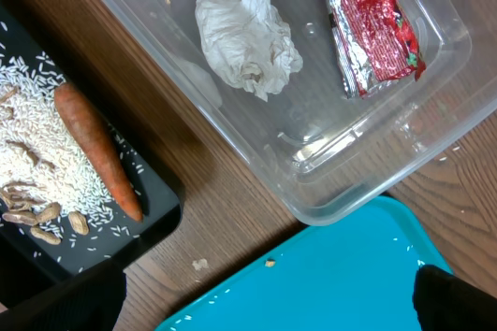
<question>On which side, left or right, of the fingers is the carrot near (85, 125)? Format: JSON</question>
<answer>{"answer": "left"}</answer>
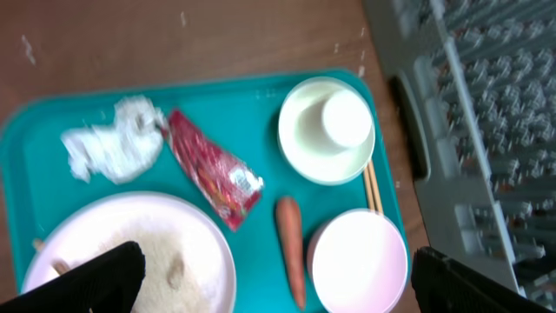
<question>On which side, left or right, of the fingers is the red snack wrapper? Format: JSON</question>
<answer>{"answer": "left"}</answer>
